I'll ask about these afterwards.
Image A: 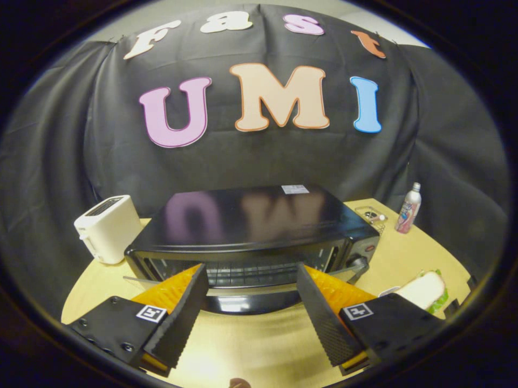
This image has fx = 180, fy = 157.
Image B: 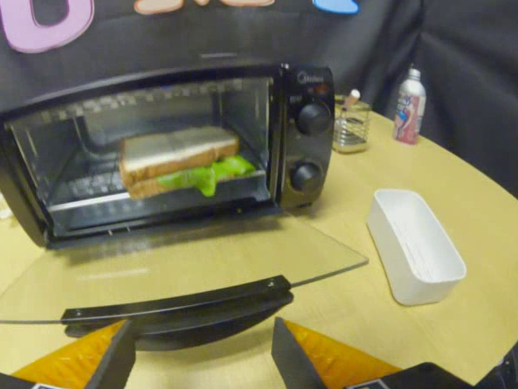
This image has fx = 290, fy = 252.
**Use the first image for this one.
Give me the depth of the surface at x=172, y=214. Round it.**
It's about 11in away.

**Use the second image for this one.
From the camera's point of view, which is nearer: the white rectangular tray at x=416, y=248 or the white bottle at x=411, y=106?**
The white rectangular tray, I think.

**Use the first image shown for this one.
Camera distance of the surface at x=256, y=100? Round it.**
I'd say 21in.

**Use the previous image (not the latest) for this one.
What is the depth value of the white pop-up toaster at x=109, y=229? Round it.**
Close to 13in.

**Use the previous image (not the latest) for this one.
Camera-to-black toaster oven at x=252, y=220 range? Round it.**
I'd say 10in.

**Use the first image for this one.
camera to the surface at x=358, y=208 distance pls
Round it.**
26in or so.

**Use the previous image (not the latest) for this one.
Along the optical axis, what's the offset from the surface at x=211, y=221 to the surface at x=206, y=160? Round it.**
The surface at x=206, y=160 sits 13in further back.

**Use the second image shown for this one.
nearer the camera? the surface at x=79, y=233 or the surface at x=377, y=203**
That would be the surface at x=79, y=233.

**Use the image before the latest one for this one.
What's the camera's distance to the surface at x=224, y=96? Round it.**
Estimated at 20in.

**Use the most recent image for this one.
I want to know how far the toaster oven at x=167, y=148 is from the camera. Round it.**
11in from the camera.

